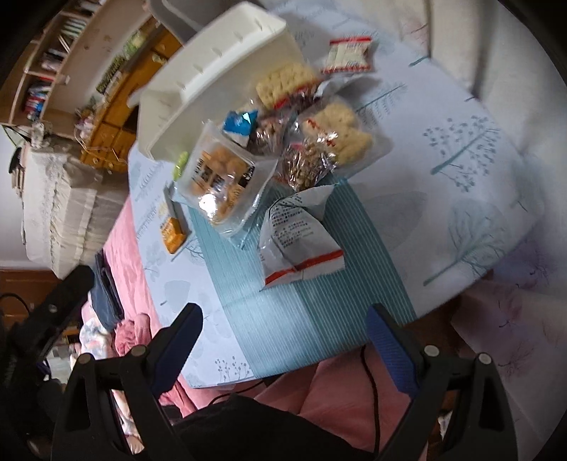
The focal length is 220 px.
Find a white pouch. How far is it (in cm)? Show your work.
Pixel: (296, 247)
Opposite edges: (292, 195), (306, 279)
Apparent size = √((306 − 292)² + (279 − 195)²) = 85 px
Real size ≈ 7.8 cm
Distance from the camera = focal length × real size / apparent size = 220 × 7.8 / 85 = 20.2 cm
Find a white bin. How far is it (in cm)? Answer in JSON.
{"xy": [181, 96], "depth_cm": 39.3}
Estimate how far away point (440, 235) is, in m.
0.186
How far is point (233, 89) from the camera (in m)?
0.251
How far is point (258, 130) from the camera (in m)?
0.247
